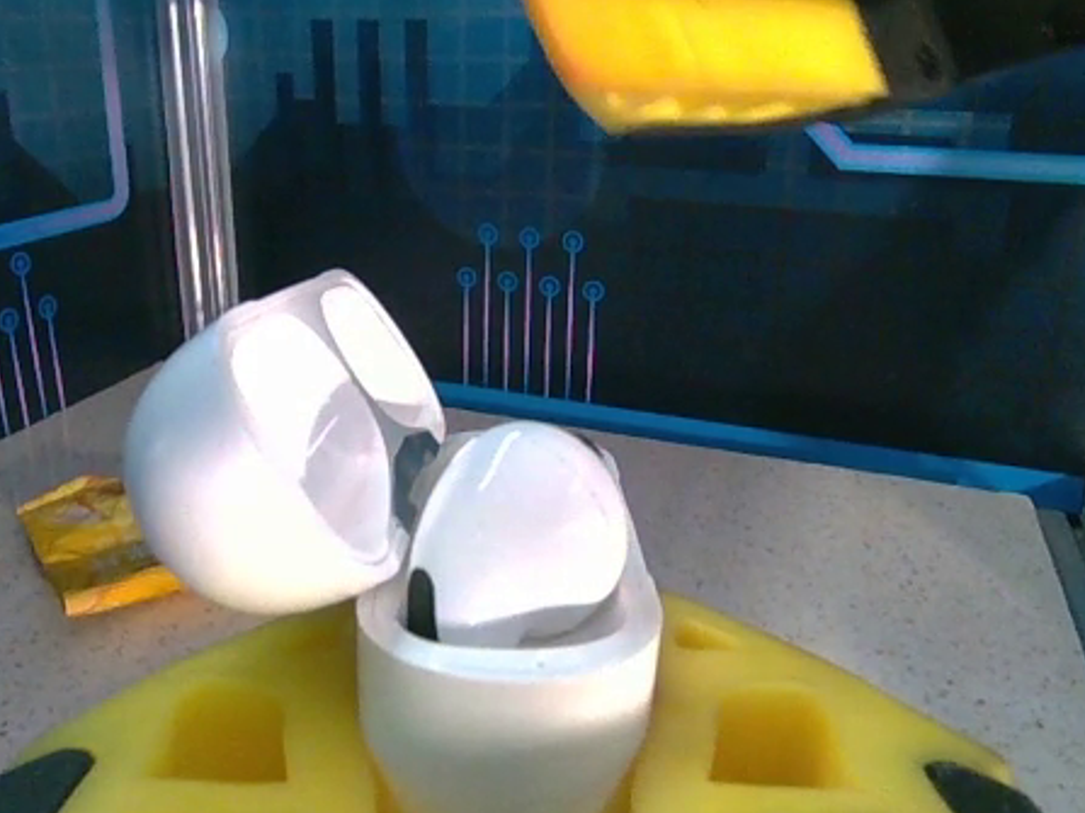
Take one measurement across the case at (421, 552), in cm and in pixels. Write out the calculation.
Actual span ≈ 4.1 cm
Endpoints: (225, 317), (619, 790)
Apparent span = √((619 − 225)² + (790 − 317)²) = 616 px
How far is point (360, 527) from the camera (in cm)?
6.4
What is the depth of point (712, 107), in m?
0.120
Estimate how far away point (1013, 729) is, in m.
0.411
